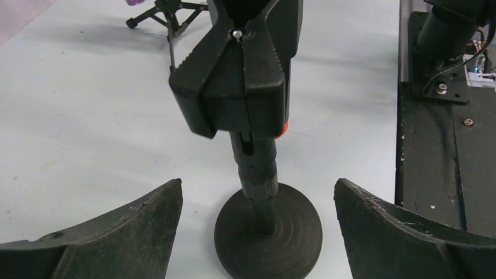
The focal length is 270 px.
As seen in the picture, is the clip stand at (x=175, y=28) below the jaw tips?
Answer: no
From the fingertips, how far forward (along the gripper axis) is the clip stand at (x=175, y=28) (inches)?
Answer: 14.6 inches
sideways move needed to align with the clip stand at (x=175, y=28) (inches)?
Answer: 5.6 inches to the left
